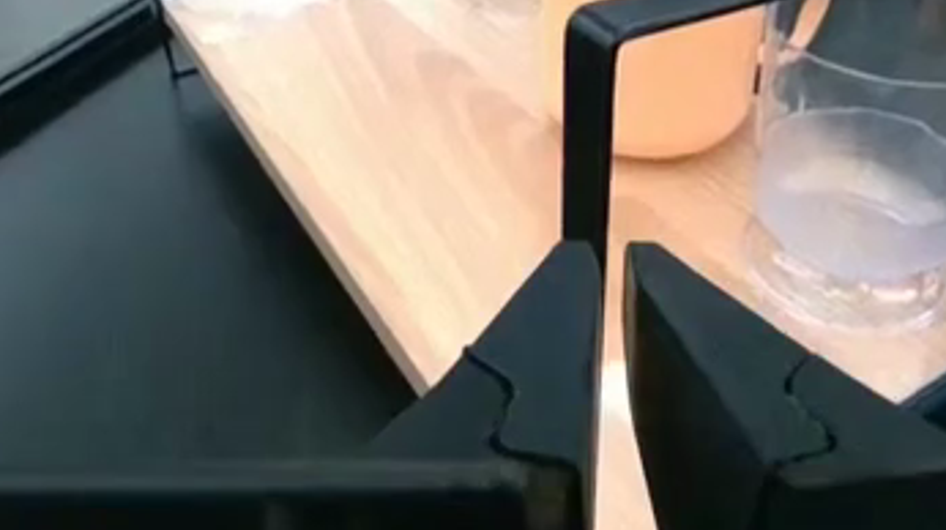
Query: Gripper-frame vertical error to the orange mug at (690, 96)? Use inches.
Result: Down: 1.7 inches.
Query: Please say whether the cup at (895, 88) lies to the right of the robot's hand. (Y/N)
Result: Y.
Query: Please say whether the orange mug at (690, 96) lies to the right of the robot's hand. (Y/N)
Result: Y.
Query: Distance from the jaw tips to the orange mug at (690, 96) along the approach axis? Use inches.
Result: About 8.4 inches.
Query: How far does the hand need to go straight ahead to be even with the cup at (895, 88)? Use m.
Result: About 0.124 meters.
